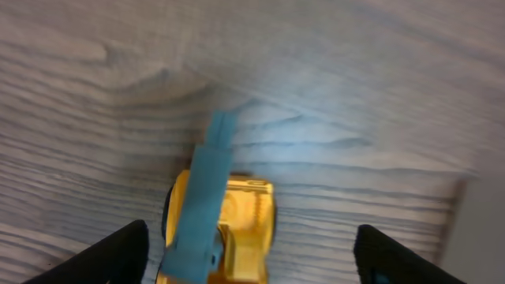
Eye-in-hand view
### How far must the jaws travel forward to reach the level of the digger @ (236, 229)? [inches]
0.6 in along the approach axis.

